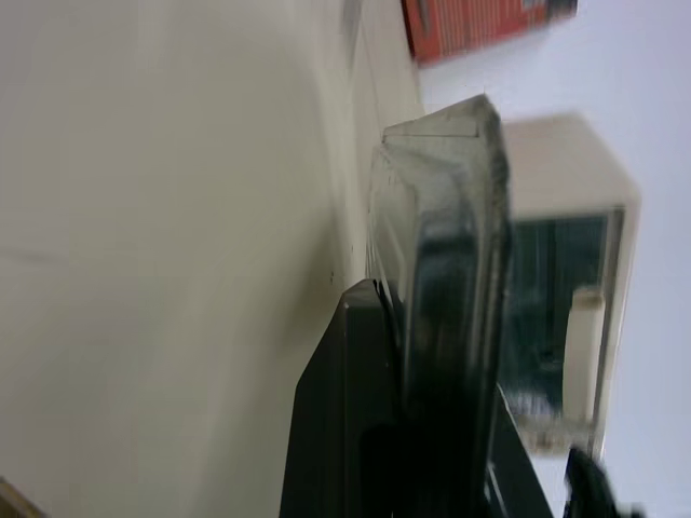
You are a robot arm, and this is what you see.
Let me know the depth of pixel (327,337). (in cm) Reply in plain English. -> Measured from the camera, pixel (327,337) is 7.6 centimeters away.
